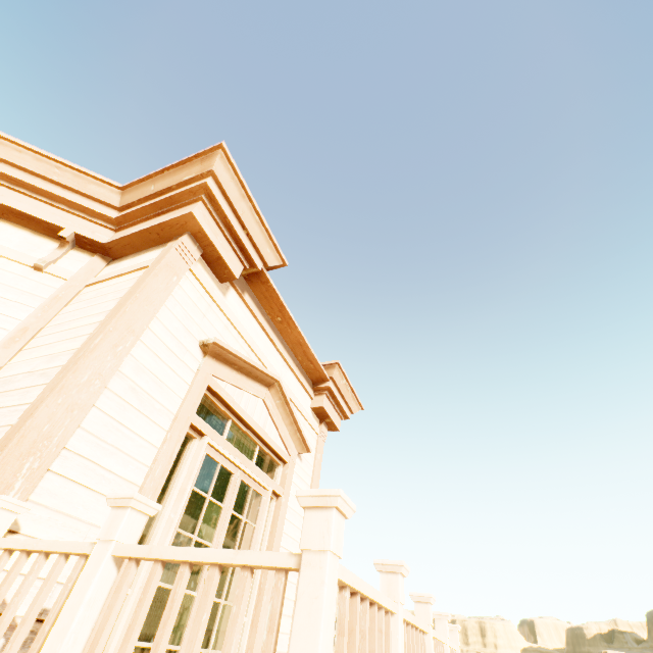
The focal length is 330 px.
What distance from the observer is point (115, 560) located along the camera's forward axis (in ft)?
4.30

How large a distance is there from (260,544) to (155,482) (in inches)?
82.6

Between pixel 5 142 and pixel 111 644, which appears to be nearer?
pixel 111 644

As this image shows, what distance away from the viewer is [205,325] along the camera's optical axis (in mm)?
3703

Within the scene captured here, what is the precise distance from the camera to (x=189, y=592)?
2904 millimetres

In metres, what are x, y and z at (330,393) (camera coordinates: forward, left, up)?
(6.13, -0.07, -1.25)

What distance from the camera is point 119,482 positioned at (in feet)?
8.14

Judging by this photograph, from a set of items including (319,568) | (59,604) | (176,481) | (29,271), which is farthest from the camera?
(29,271)

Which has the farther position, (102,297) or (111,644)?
(102,297)

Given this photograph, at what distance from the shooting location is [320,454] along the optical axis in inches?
234

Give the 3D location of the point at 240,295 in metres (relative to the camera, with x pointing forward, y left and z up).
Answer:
(4.43, 1.17, 0.42)

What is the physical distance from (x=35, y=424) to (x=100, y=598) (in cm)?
130

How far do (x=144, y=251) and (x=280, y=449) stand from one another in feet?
10.3

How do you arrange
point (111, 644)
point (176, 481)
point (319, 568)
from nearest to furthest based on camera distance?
point (319, 568) → point (111, 644) → point (176, 481)

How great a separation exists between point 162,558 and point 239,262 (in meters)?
3.40

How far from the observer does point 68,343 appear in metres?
2.72

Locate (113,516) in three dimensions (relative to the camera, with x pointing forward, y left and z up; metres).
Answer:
(1.39, 0.90, -0.81)

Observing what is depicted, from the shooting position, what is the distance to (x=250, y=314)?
4625mm

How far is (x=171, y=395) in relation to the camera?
309cm

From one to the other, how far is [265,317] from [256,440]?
1.74 meters

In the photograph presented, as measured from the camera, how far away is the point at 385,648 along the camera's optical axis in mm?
1493

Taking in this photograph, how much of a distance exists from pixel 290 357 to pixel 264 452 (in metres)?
1.56

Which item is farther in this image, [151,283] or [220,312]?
[220,312]
